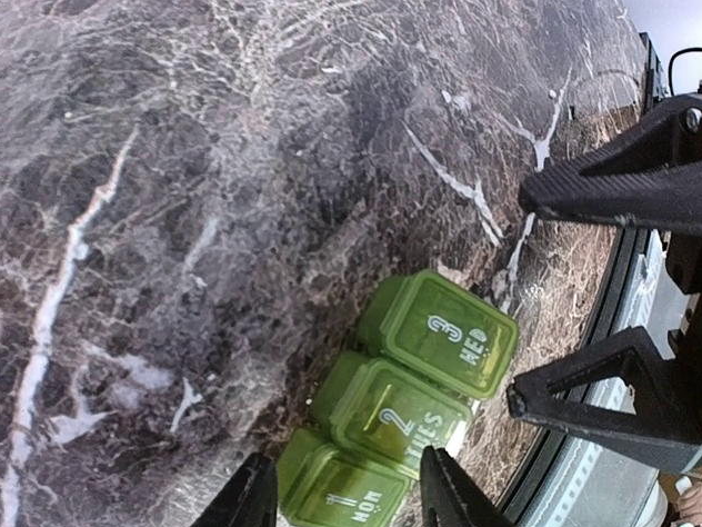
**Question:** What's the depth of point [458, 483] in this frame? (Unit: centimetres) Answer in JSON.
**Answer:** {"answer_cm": 7.1}

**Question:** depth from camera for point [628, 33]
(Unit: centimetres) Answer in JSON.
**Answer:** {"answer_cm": 32.4}

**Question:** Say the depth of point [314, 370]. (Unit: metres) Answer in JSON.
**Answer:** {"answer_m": 0.122}

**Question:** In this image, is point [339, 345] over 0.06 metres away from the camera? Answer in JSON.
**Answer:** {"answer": true}

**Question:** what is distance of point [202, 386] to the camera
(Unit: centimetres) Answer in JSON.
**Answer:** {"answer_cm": 10.3}

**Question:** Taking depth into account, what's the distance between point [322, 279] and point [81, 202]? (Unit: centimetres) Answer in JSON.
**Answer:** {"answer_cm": 7.8}

